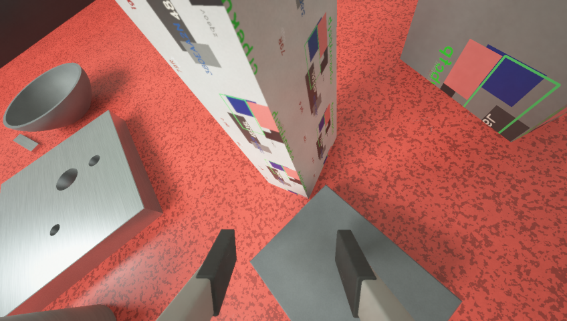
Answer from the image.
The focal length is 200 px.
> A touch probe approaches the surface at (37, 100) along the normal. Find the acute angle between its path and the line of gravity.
About 55 degrees.
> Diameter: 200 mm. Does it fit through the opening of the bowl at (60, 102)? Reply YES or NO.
NO.
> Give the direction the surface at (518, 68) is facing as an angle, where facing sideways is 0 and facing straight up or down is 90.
About 0 degrees.
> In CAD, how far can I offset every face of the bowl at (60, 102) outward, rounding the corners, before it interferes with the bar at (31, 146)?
About 21 mm.
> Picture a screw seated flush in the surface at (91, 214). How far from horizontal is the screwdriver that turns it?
About 90 degrees.
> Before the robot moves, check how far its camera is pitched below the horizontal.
About 60 degrees.
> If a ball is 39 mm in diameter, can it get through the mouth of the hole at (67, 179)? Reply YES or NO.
NO.
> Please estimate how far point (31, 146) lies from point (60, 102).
About 105 mm.
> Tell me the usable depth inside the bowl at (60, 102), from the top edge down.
About 39 mm.
